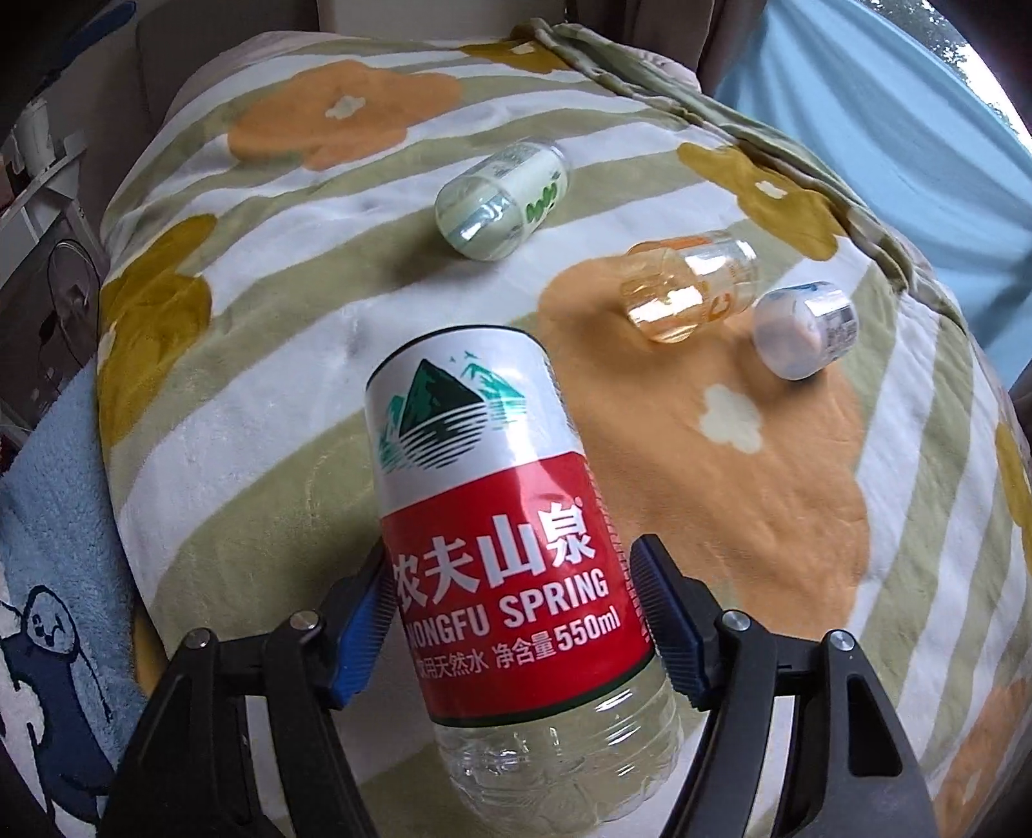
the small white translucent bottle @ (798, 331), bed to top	50 mm.
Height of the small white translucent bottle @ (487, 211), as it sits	56 mm.
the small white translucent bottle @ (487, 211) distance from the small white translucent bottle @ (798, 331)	206 mm.
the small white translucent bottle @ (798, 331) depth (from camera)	196 mm.
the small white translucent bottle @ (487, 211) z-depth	206 mm.
